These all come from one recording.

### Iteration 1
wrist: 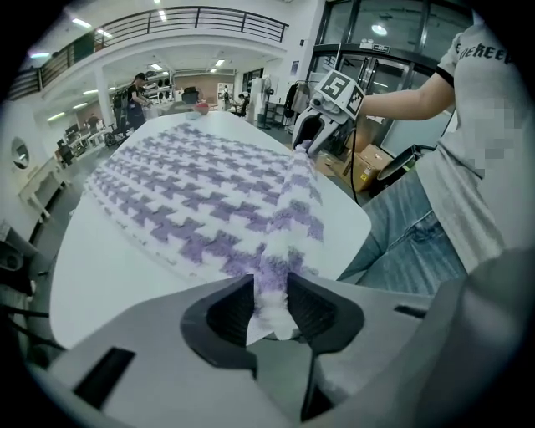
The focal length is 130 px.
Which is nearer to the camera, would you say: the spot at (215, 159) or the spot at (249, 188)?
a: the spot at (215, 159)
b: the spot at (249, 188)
b
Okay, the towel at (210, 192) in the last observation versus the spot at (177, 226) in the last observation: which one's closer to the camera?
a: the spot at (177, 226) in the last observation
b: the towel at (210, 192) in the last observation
a
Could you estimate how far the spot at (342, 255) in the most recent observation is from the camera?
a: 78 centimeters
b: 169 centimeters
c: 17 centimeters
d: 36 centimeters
c

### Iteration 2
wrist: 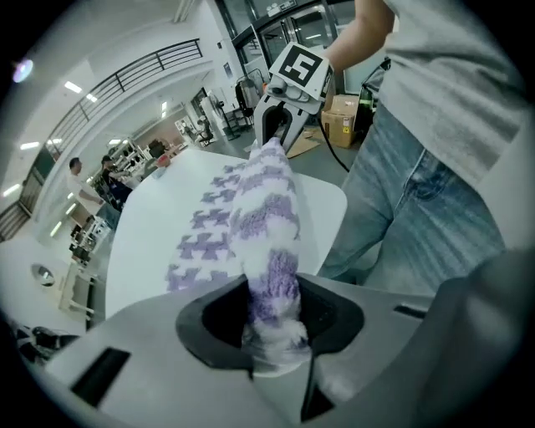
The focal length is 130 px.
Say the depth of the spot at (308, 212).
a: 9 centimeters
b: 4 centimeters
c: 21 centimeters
c
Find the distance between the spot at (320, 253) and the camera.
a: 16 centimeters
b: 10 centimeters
a
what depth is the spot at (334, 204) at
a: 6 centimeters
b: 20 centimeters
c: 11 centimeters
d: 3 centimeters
b
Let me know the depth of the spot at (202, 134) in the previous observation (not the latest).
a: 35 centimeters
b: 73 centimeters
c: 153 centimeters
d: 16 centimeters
a
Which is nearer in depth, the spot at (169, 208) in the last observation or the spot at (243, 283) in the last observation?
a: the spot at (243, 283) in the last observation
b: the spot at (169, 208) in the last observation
a
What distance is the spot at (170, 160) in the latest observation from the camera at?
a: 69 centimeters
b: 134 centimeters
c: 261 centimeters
a
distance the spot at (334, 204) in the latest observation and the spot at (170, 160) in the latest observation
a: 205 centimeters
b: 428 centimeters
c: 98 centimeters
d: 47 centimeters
c
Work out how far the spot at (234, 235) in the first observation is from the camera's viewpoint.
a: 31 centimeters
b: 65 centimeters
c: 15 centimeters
c
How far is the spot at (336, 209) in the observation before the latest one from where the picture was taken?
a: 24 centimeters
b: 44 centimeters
a
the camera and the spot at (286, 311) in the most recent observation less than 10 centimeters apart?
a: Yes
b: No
a
